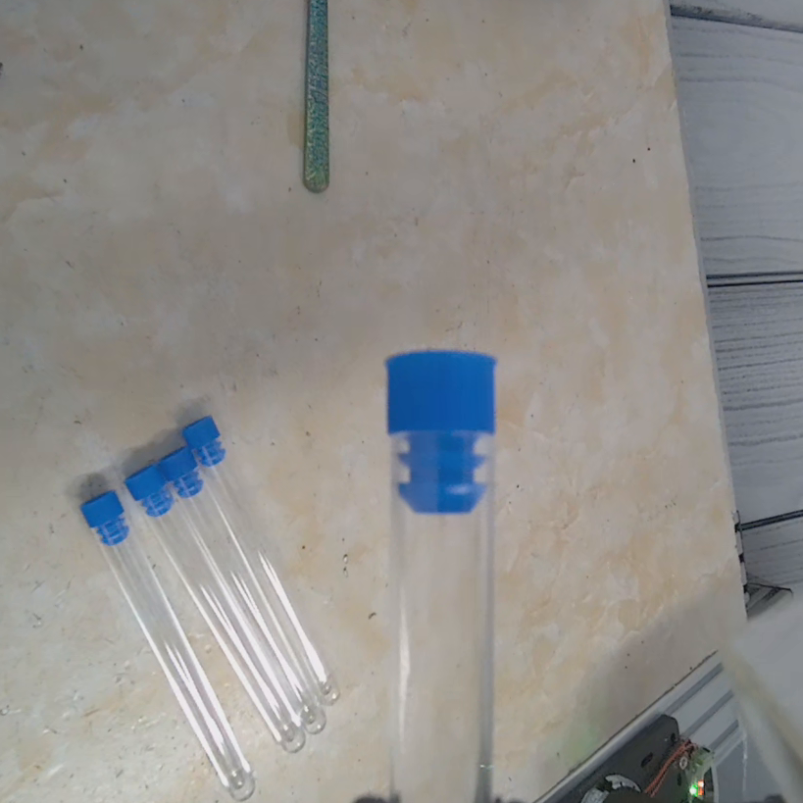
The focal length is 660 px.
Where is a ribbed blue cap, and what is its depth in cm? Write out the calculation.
Pixel: (440, 385)
Opposite edges: (388, 392), (494, 392)
Size in pixels = 494 − 388 = 106 px
True size ≈ 1.3 cm
Distance from the camera = focal length × true size / size in pixels = 660 × 1.3 / 106 = 8.1 cm
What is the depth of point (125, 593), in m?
0.302
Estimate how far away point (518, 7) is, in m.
0.449
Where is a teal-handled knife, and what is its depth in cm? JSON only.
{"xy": [316, 104], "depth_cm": 35.6}
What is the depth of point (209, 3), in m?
0.325
